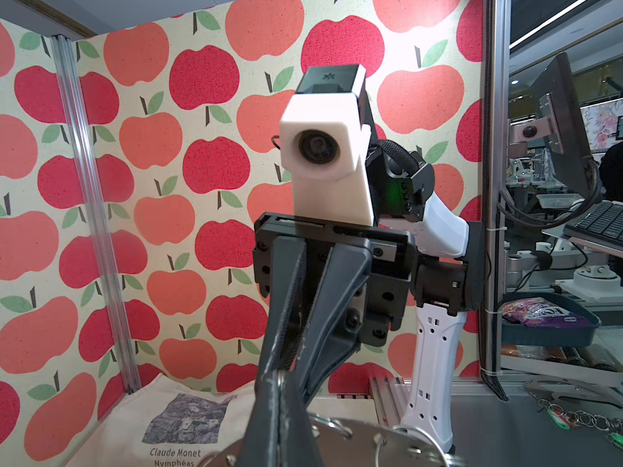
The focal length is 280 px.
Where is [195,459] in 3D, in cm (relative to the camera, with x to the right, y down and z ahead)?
(-22.7, 40.8, 52.7)

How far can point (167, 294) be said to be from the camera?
79.0 cm

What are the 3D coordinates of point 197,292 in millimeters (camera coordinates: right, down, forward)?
(-335, 159, 783)

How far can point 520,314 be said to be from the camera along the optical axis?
81.0 centimetres

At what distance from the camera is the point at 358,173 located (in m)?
0.156

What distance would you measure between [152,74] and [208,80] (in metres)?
0.154

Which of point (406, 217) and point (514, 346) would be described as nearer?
point (406, 217)

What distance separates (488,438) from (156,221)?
914 mm

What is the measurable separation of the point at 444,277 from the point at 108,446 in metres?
0.720

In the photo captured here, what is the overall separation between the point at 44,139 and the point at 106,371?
0.616 m

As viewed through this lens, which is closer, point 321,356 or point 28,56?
point 321,356

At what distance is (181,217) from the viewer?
74.0 cm

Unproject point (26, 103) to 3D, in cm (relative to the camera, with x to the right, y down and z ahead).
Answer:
(-67.1, -28.8, 57.1)

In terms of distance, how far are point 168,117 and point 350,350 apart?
2.430 feet

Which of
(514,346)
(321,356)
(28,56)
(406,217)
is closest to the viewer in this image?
(321,356)

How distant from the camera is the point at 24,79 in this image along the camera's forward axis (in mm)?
567

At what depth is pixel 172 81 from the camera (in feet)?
2.184

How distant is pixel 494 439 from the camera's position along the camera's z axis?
636mm

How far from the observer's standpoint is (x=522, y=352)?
81.2 centimetres

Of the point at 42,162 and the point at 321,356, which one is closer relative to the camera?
the point at 321,356

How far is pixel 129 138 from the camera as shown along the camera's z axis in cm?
70.2

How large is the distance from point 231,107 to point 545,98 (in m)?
0.667

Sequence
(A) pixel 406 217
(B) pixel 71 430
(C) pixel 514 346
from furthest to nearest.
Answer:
(C) pixel 514 346 > (B) pixel 71 430 > (A) pixel 406 217
